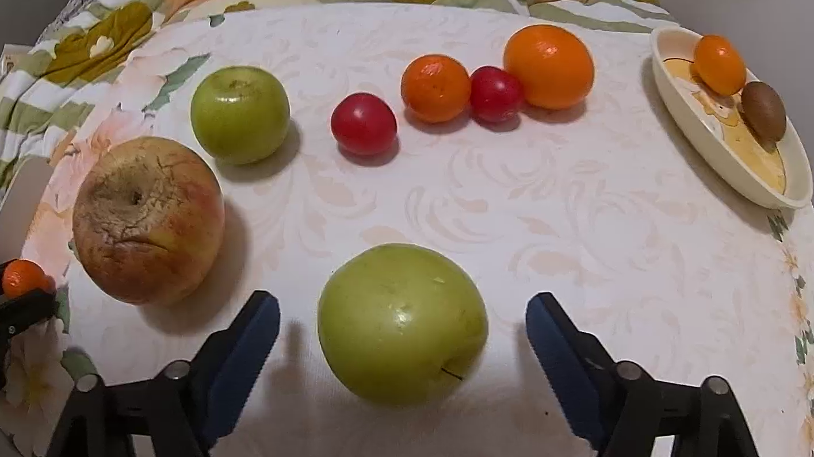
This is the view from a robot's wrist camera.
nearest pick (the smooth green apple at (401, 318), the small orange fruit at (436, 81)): The smooth green apple.
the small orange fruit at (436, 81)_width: 4 cm.
